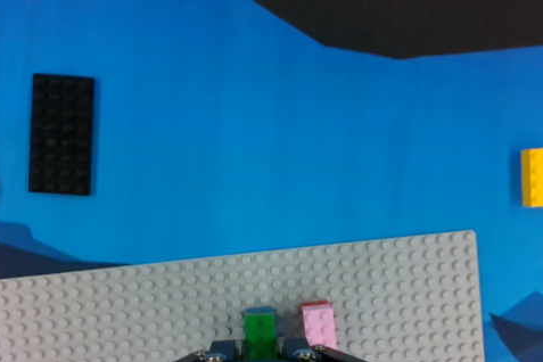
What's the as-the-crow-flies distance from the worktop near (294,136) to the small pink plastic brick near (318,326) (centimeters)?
10.6
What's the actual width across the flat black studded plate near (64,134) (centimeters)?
3.4
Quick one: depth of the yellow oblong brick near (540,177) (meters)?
0.290
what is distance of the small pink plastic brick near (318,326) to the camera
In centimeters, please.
27.9
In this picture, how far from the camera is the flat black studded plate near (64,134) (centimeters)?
28.1
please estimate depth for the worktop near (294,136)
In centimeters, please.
29.0
